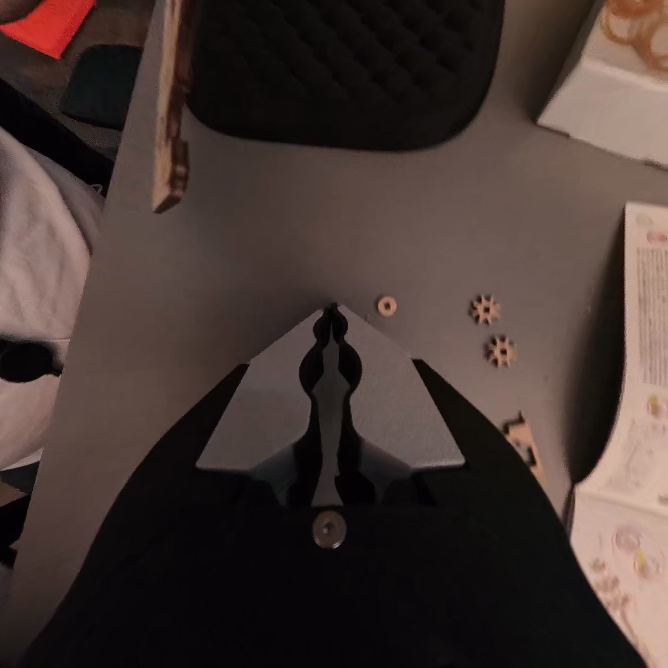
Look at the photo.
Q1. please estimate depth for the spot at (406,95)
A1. about 0.144 m

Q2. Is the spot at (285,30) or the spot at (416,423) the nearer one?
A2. the spot at (416,423)

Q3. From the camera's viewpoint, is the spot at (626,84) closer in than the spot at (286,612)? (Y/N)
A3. N

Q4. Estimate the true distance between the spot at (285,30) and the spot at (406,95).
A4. about 0.078 m

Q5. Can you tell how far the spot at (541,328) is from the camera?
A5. about 0.143 m

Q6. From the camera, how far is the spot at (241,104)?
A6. about 0.155 m

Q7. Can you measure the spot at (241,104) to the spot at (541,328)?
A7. about 0.201 m

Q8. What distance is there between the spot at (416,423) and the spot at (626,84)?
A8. about 0.174 m

